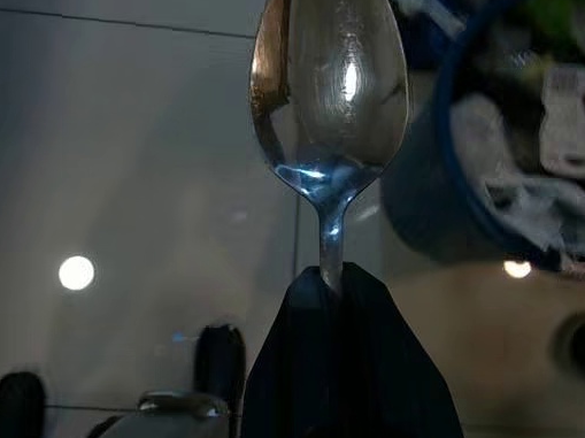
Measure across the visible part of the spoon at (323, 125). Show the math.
Actual size ~ 4.0 cm
Endpoints: (255, 125), (405, 125)
Size in the image = 405 - 255 = 150 px
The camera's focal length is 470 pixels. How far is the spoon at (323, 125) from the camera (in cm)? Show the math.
Distance from the camera = focal length * actual size / size in the image = 470 * 4.0 / 150 = 12.5 cm
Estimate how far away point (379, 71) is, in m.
0.115
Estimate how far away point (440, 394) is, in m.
0.073
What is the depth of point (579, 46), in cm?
45.5
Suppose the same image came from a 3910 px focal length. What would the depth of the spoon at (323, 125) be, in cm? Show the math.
Distance from the camera = focal length * actual size / size in the image = 3910 * 4.0 / 150 = 104.3 cm
